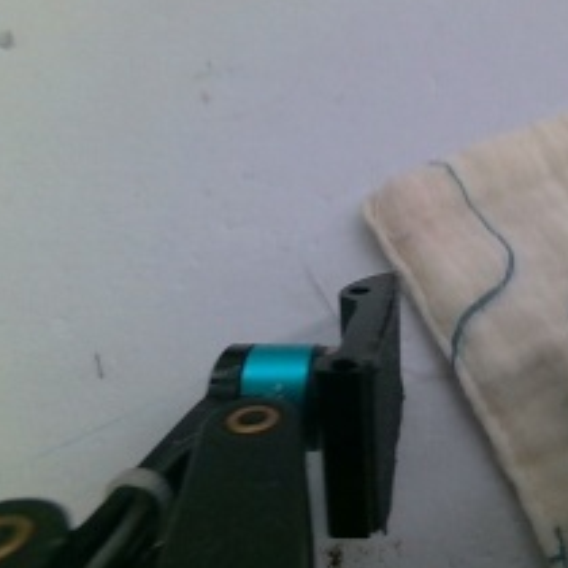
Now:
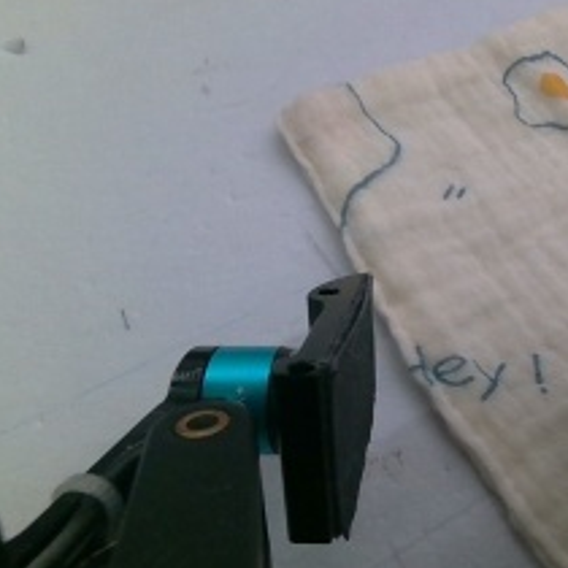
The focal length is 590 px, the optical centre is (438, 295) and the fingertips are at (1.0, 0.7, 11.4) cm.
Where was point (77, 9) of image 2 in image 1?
[72, 1]
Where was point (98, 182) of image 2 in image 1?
[81, 202]
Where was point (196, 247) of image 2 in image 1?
[184, 284]
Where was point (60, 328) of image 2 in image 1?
[27, 373]
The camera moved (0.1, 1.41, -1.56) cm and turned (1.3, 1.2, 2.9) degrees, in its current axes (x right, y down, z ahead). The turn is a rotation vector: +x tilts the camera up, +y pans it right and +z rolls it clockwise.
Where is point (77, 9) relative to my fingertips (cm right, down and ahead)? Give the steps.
In image 1: (72, 1)
Lens distortion: small
With the camera's turn undone = (72, 1) rotated by (-1.3, -1.2, -2.9) degrees = (45, 33)
Shift in x = 45 - 77 = -32 px
Pixels from centre = 45 - 438 = -393 px
Depth = (focal length · move right - pixels from centre · move ahead) / shift = (590 · 0.1 - (-393) · (-1.56)) / (-32) = (59 - 613.08) / (-32) = -554.08 / (-32) = 17.3 cm
Right of the camera ≈ -10.8 cm
Down from the camera ≈ -8.5 cm
Offset = (right, down, depth) - fingertips = (-10.8, -8.5, 17.3) - (1.0, 0.7, 11.4) = (-11.8, -9.2, 5.9) cm
Between the fingers? no
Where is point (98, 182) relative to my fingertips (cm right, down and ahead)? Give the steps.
In image 1: (81, 202)
Lens distortion: small
With the camera's turn undone = (81, 202) rotated by (-1.3, -1.2, -2.9) degrees = (61, 233)
Shift in y = 233 - 182 = 51 px
Pixels from centre = 233 - 295 = -62 px
Depth = (focal length · move down - pixels from centre · move ahead) / shift = (590 · 1.41 - (-62) · (-1.56)) / 51 = (831.9 - 96.72) / 51 = 735.18 / 51 = 14.4 cm
Right of the camera = (x - centre x) · depth / focal length = (98 - 438) · 14.4 / 590 = -8.3 cm
Down from the camera = (y - centre y) · depth / focal length = (182 - 295) · 14.4 / 590 = -2.8 cm
Offset = (right, down, depth) - fingertips = (-8.3, -2.8, 14.4) - (1.0, 0.7, 11.4) = (-9.3, -3.5, 3.0) cm
Between the fingers? no
